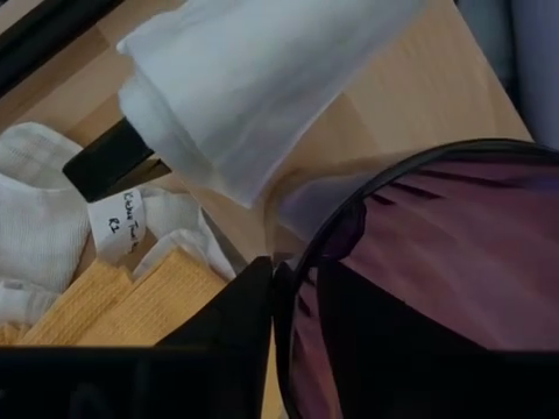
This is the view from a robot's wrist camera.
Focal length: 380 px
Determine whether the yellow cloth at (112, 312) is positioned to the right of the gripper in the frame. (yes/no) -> No
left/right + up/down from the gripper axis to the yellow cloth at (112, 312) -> Left 9.9 cm, down 7.2 cm
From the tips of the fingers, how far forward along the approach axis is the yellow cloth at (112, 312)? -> 8.7 cm
